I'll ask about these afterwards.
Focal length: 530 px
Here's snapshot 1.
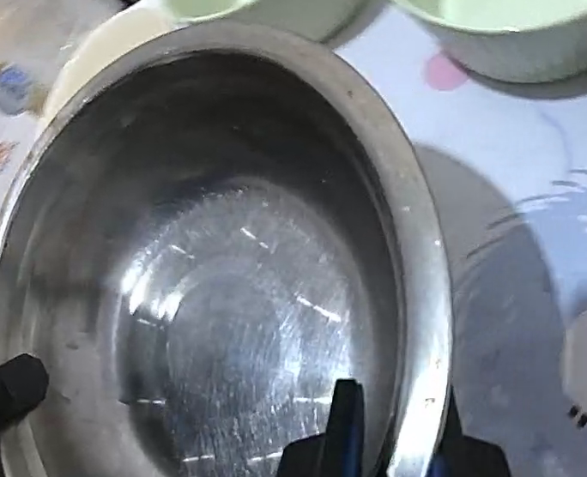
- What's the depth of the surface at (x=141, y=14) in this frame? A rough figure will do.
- 28 cm
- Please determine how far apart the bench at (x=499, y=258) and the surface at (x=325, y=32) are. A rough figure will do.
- 15 cm
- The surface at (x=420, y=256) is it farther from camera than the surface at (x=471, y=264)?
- no
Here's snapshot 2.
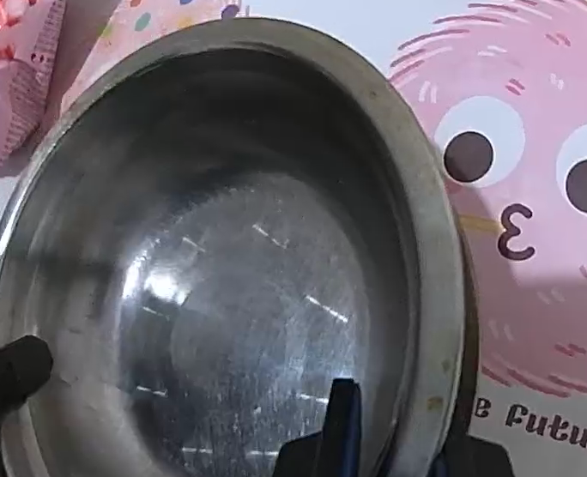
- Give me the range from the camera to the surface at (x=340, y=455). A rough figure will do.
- 9 cm
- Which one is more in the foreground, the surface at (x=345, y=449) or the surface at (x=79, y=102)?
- the surface at (x=345, y=449)
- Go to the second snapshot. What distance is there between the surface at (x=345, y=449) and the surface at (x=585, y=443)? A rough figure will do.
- 10 cm
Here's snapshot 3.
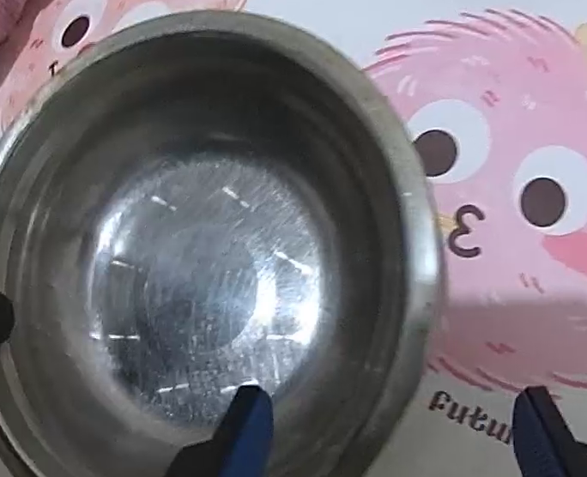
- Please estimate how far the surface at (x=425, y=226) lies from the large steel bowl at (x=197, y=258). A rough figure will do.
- 10 cm
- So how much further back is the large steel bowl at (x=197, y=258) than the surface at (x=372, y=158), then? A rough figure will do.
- 6 cm
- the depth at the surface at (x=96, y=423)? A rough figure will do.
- 19 cm
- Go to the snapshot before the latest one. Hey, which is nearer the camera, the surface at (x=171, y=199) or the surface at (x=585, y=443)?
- the surface at (x=585, y=443)
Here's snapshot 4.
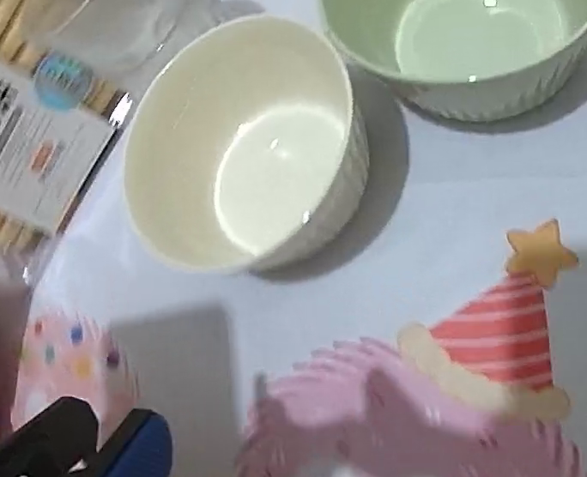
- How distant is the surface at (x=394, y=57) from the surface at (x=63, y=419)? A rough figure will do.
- 21 cm
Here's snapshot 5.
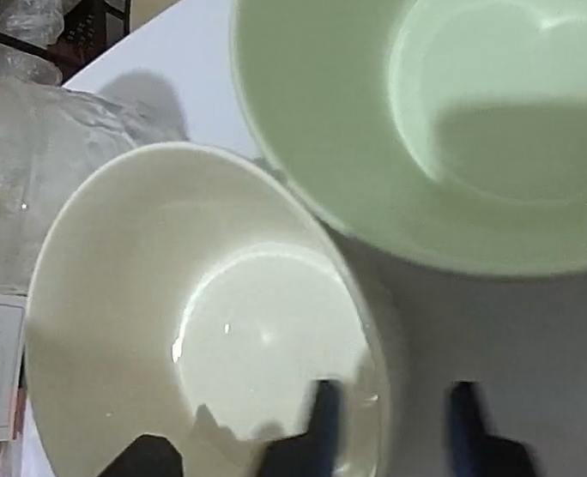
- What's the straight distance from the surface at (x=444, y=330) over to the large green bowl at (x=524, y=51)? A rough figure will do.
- 8 cm
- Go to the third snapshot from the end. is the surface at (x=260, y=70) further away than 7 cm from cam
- yes
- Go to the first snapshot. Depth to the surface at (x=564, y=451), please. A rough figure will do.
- 16 cm
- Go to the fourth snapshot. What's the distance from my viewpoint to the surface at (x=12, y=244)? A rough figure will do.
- 33 cm
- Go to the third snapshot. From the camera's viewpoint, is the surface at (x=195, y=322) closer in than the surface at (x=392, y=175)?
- no
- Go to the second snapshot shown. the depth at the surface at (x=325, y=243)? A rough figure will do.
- 17 cm
